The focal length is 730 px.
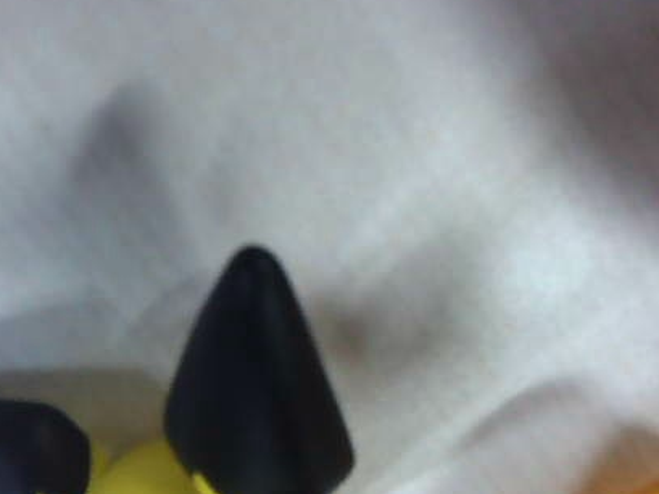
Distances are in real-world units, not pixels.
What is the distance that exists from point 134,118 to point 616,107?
58mm

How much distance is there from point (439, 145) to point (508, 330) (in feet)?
0.093

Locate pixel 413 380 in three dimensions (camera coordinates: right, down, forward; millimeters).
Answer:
(12, 19, 103)

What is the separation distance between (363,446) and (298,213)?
0.037 m

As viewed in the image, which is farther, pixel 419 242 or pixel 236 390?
pixel 419 242

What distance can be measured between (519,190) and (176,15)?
1.86 inches

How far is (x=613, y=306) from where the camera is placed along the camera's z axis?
10.3 cm

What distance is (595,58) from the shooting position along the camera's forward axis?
91mm

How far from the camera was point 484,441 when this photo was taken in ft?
0.354

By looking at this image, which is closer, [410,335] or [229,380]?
[229,380]

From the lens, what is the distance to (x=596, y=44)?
0.297ft

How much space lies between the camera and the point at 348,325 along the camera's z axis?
0.325 feet

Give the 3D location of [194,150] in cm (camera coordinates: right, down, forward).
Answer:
(-1.6, -1.2, 8.9)

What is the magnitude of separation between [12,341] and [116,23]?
43 mm

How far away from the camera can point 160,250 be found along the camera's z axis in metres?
0.092

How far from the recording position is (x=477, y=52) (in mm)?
89

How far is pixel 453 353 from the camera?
10.2 centimetres

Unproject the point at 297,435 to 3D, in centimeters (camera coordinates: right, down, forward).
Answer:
(-0.3, 1.9, 7.3)

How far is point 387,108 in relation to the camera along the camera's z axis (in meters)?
0.090
